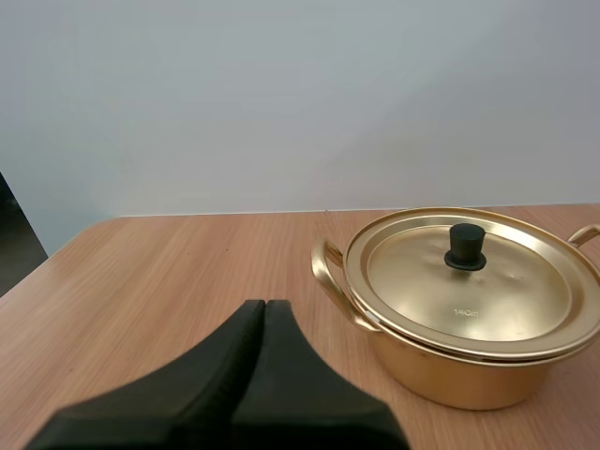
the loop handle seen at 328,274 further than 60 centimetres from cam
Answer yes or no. no
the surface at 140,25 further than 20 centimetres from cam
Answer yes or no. yes
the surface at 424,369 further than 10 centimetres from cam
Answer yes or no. yes
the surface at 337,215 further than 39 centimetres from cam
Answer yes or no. yes
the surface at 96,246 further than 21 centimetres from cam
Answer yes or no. yes
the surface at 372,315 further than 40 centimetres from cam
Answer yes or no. no
